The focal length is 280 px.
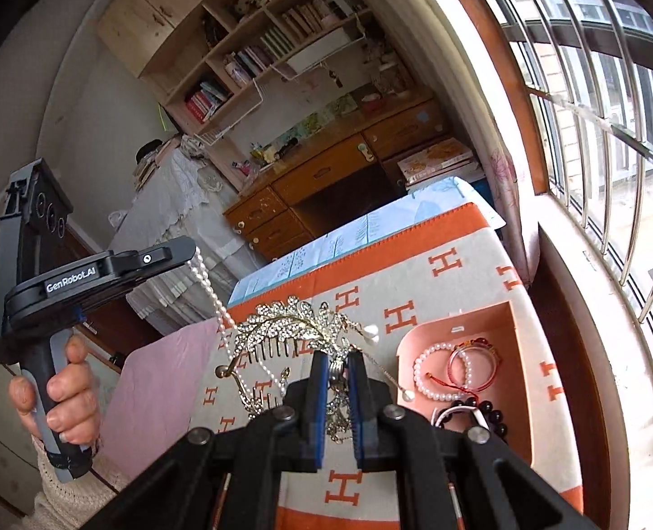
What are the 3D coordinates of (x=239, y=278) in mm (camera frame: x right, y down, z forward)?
(-511, 73, 1562)

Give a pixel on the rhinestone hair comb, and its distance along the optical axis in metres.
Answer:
(297, 325), 0.138 metres

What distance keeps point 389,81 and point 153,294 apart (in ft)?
6.984

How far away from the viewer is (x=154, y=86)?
113.2 cm

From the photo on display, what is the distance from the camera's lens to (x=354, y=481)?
0.240m

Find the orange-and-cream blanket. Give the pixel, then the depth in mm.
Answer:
(448, 264), 381 mm

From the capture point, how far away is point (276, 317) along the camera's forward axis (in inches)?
5.58

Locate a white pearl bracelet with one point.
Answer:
[430, 372]

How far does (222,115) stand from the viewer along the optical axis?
133.4cm

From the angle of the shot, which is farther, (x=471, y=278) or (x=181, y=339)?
(x=181, y=339)

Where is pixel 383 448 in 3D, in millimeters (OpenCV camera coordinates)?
(16, 52, 65)

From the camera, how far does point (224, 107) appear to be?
1.230 metres

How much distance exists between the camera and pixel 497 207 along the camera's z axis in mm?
738

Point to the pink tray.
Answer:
[511, 336]

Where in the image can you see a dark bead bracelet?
[489, 415]

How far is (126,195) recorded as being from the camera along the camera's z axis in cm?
182.5

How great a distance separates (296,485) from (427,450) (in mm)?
325

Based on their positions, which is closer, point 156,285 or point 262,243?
point 262,243

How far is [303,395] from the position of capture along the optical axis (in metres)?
0.087

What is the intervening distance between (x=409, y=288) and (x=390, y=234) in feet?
0.515

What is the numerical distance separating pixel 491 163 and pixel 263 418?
0.802 m

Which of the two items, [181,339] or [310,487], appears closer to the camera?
[310,487]

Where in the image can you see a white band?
(460, 413)
